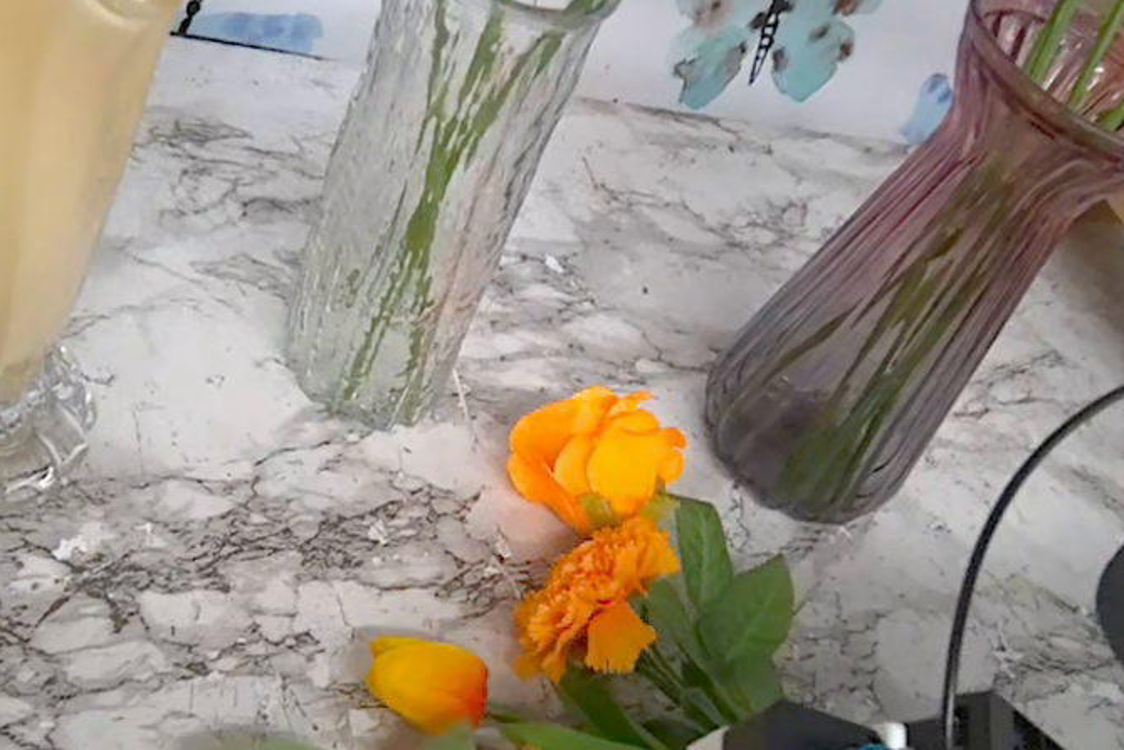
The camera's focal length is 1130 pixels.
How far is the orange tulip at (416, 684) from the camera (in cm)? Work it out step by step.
True size ≈ 4.2 cm
Endpoints: (366, 676), (487, 696)
Size in pixels = sqrt((487 - 366)^2 + (696 - 676)^2) = 123 px
Depth = focal length * true size / size in pixels = 1130 * 4.2 / 123 = 38.6 cm
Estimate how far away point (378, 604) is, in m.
0.43
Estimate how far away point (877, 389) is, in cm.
46.7
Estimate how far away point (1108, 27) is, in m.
0.41
